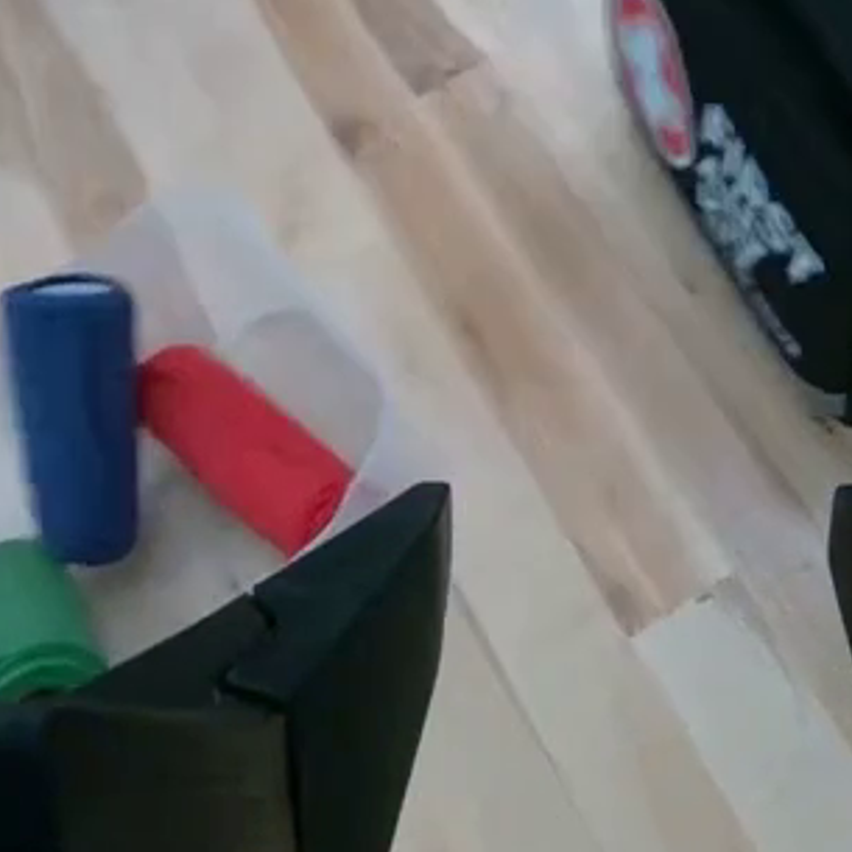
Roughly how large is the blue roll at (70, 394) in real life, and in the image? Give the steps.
Real span: about 10.5 cm
Edges: (65, 275), (78, 562)
Span in pixels = sqrt((78 - 65)^2 + (562 - 275)^2) = 287 px
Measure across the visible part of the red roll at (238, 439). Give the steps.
Real span: about 3.7 cm
Edges: (201, 483), (270, 402)
Span in pixels = sqrt((270 - 201)^2 + (483 - 402)^2) = 106 px
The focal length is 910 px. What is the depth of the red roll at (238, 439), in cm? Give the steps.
Distance = focal length * real span / span in pixels = 910 * 3.7 / 106 = 31.8 cm
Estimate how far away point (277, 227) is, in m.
0.413
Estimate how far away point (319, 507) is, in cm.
31.0
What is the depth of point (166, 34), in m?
0.476
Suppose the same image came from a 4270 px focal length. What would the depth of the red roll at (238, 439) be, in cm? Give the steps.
Distance = focal length * real span / span in pixels = 4270 * 3.7 / 106 = 149.0 cm
